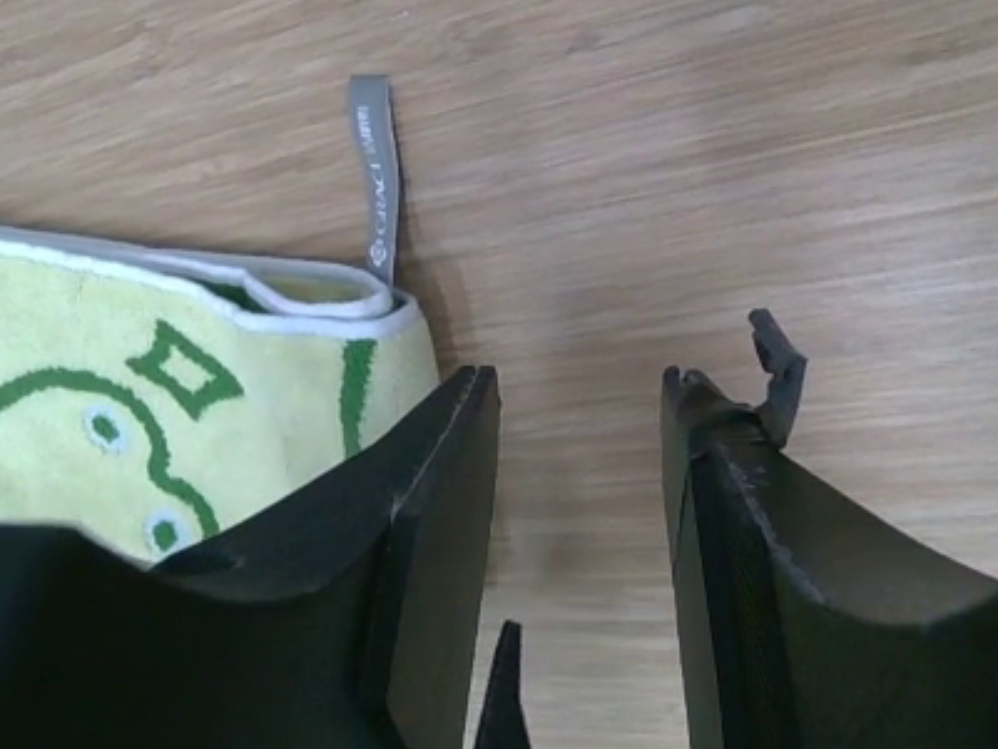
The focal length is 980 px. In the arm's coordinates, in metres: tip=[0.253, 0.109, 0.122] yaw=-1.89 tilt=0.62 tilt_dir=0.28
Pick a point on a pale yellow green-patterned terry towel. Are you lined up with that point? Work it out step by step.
Pale yellow green-patterned terry towel: at (110, 389)
Spot straight below the gripper: (745, 190)
Offset right in the image ≈ -0.212 m
Offset up in the image ≈ -0.092 m
Image right, in the arm's axes = (cos(yaw), sin(yaw)) = (cos(-1.89), sin(-1.89)) = (-0.314, -0.949)
Image up, in the arm's axes = (-sin(yaw), cos(yaw)) = (0.949, -0.314)
Move = offset right * image right + offset up * image up = -0.212 * (-0.314, -0.949) + (-0.092) * (0.949, -0.314) = (-0.021, 0.230) m
Goal = tip + move = (0.253, 0.109) + (-0.021, 0.230) = (0.232, 0.339) m
Length of the move = sqrt((-0.021)^2 + 0.230^2) = 0.231 m
Lined up (within 0.02 m)? 0.231 >= 0.02, so no
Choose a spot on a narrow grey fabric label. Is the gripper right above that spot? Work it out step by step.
Narrow grey fabric label: at (372, 90)
Spot straight below the gripper: (745, 190)
Offset right in the image ≈ -0.106 m
Offset up in the image ≈ 0.017 m
Image right, in the arm's axes = (cos(yaw), sin(yaw)) = (cos(-1.89), sin(-1.89)) = (-0.314, -0.949)
Image up, in the arm's axes = (-sin(yaw), cos(yaw)) = (0.949, -0.314)
Move = offset right * image right + offset up * image up = -0.106 * (-0.314, -0.949) + 0.017 * (0.949, -0.314) = (0.049, 0.095) m
Goal = tip + move = (0.253, 0.109) + (0.049, 0.095) = (0.302, 0.204) m
Length of the move = sqrt(0.049^2 + 0.095^2) = 0.107 m
Lined up (within 0.02 m)? 0.107 >= 0.02, so no
